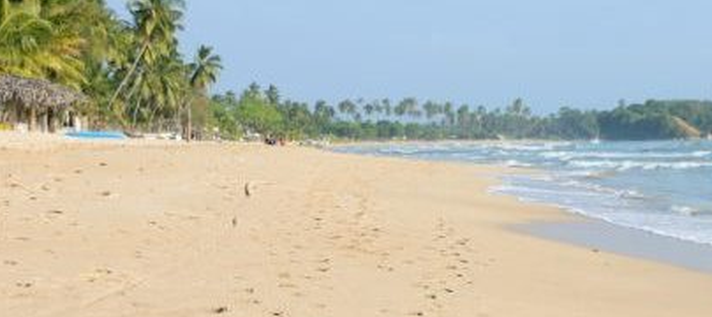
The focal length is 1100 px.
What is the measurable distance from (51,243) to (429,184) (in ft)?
58.2

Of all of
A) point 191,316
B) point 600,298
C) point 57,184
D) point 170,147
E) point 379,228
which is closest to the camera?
point 191,316

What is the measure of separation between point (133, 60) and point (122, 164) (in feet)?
157

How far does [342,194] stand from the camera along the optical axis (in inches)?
714

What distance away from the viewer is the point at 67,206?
37.0 feet

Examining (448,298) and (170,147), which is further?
(170,147)

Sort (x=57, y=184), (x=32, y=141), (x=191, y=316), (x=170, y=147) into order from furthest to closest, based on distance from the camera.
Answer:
(x=170, y=147)
(x=32, y=141)
(x=57, y=184)
(x=191, y=316)

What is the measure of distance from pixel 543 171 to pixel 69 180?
77.8 feet

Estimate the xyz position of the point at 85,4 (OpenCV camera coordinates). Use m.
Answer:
(-12.14, -6.95, 51.07)

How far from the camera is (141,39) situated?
67.1 metres

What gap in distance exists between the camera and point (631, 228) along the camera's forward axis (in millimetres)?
14333

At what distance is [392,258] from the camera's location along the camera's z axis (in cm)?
908

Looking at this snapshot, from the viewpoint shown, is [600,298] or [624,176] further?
[624,176]

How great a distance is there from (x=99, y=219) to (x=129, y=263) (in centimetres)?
304

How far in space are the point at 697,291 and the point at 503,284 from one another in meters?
1.62

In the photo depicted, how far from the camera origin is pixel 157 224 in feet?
33.5

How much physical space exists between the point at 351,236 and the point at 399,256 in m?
1.34

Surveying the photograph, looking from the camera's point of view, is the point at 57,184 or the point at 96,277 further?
the point at 57,184

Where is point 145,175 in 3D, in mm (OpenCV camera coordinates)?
(-3524, 289, 18899)

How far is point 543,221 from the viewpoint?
15446 millimetres

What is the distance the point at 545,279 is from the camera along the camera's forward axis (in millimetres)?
8750

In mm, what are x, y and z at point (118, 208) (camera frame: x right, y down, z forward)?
(-2429, 523, 11585)

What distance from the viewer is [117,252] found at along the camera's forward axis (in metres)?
7.95
